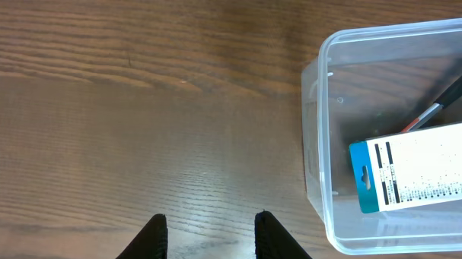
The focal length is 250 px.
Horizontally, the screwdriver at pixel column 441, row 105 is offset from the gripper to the right.
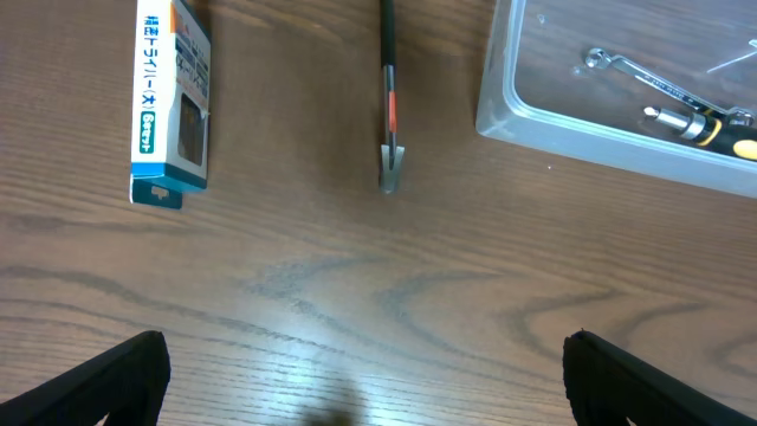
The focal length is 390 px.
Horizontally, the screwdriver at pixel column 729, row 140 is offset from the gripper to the right.
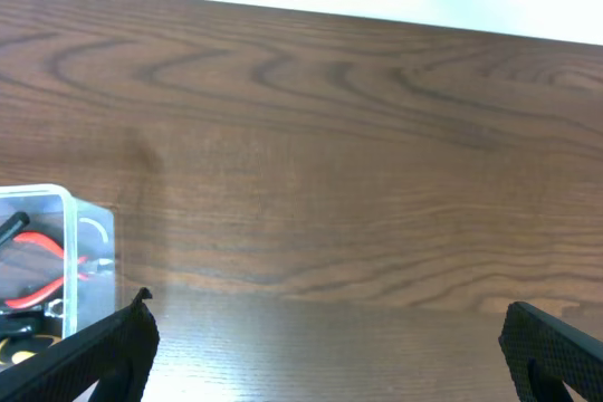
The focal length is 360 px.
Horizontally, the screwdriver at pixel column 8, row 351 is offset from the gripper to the left.
